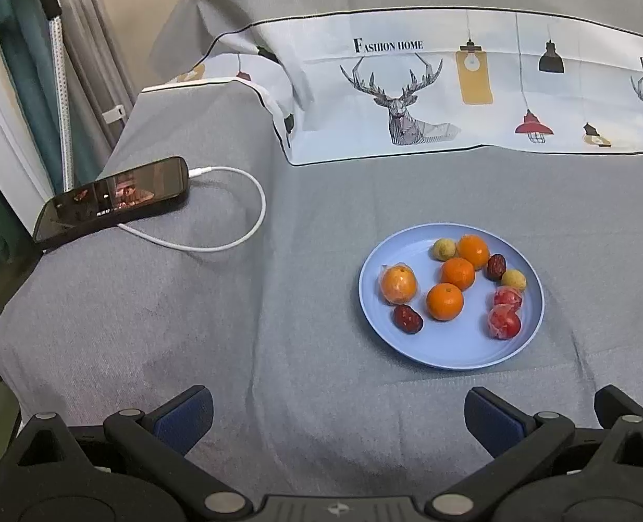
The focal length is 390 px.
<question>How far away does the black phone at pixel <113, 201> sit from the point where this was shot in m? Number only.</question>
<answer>0.325</answer>
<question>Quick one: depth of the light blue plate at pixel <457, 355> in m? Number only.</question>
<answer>0.354</answer>
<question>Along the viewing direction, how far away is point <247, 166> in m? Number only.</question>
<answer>0.442</answer>
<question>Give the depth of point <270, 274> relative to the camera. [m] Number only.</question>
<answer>0.460</answer>
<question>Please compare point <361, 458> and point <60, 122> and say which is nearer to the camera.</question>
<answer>point <361, 458></answer>
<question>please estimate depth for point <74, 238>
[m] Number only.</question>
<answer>0.308</answer>
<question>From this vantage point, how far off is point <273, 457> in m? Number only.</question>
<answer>0.321</answer>
